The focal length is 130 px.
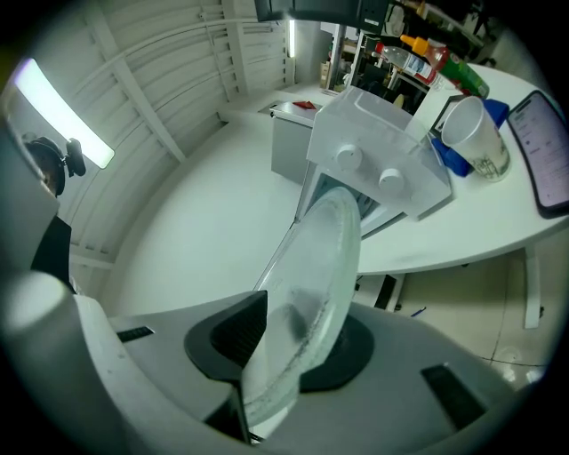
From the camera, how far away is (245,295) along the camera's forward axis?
93 mm

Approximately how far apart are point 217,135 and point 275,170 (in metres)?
1.313

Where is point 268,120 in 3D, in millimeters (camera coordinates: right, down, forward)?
(-190, -1314, 1415)

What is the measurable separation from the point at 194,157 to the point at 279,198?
1.392 metres

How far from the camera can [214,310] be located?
66mm

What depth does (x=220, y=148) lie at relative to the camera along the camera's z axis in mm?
1521

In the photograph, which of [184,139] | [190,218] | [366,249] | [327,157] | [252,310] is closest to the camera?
[252,310]

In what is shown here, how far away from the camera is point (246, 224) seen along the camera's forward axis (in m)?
1.118

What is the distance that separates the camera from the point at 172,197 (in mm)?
1283

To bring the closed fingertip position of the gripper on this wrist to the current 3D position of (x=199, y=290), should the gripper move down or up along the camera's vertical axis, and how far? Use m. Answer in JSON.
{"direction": "down", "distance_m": 0.470}

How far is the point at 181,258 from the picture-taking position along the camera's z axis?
1.028 meters

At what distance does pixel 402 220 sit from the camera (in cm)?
25.6

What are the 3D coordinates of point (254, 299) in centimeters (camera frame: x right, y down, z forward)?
(-2.2, 5.3, 9.0)

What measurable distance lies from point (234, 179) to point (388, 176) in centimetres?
138.2

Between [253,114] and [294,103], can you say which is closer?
[294,103]

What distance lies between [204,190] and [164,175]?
2.818 ft

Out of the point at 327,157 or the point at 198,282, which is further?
the point at 198,282

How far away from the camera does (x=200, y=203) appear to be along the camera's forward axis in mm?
1224

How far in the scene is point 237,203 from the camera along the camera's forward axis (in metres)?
1.198

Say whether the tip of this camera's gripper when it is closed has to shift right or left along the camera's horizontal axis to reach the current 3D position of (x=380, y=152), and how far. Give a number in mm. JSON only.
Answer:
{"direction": "right", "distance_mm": 149}

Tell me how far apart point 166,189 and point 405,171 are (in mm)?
2068

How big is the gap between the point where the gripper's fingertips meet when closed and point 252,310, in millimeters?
28

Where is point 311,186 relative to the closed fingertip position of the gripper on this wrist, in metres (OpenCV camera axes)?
(0.081, -0.161, 0.243)

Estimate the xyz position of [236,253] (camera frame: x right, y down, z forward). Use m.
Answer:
(-0.377, 0.221, 1.030)

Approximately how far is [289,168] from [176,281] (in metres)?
1.403

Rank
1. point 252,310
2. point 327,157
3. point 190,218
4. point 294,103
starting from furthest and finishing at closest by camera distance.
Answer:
1. point 190,218
2. point 294,103
3. point 327,157
4. point 252,310
